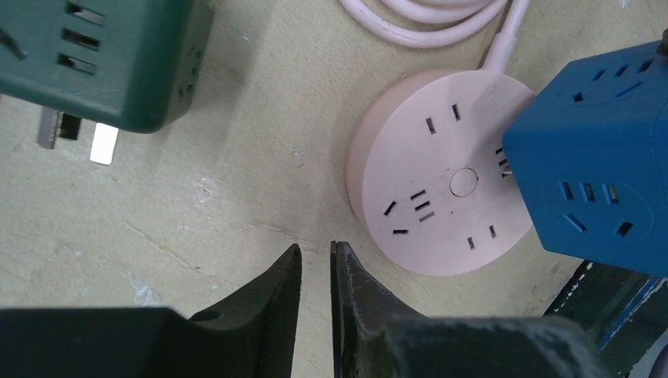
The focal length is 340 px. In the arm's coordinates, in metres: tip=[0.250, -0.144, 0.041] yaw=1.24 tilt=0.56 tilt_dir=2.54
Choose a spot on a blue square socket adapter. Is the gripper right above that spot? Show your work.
Blue square socket adapter: pixel (585, 141)
Where the gripper would land: (313, 219)
Error right in the image ≈ 0.075 m
Error up in the image ≈ 0.052 m
Image right, in the arm's axes = (cos(yaw), sin(yaw)) = (cos(1.24), sin(1.24)) = (0.325, 0.946)
Image up, in the arm's axes = (-sin(yaw), cos(yaw)) = (-0.946, 0.325)
Move = error right · image right + error up · image up = 0.075 · (0.325, 0.946) + 0.052 · (-0.946, 0.325) = (-0.025, 0.088) m
New position = tip + move = (0.250, -0.144) + (-0.025, 0.088) = (0.225, -0.056) m
Distance to move = √((-0.025)² + 0.088²) = 0.091 m
Lined up (within 0.02 m)? 0.091 ≥ 0.02, so no
